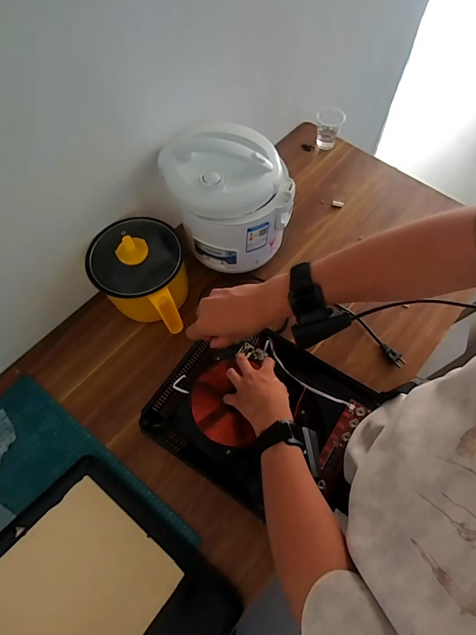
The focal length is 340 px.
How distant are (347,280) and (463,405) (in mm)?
160

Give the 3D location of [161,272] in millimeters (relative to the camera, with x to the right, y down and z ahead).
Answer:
(-157, -92, 716)

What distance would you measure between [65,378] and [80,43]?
0.563 metres

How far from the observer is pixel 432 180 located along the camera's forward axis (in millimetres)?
1582

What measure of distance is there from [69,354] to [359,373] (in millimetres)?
580

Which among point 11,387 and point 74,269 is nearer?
point 11,387

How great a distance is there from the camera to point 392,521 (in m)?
0.280

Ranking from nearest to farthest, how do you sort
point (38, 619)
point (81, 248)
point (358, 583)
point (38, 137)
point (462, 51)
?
point (358, 583), point (38, 619), point (38, 137), point (81, 248), point (462, 51)

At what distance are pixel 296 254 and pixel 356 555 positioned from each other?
61.0 centimetres

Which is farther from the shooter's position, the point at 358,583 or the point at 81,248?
the point at 81,248

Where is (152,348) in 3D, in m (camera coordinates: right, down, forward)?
(-0.172, 0.065, 0.699)

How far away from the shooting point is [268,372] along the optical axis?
1.760 feet

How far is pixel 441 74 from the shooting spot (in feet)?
4.089

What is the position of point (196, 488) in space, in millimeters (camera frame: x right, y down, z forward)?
(-71, 297, 584)

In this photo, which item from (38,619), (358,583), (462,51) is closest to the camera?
(358,583)

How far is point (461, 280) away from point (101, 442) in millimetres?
606

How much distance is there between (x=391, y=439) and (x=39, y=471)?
0.587 m

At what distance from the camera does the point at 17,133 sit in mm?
634

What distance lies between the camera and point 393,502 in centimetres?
29.2

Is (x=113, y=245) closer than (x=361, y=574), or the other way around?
(x=361, y=574)

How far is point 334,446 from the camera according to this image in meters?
0.549

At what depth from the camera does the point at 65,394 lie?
0.654 m

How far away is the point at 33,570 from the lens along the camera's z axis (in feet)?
1.622
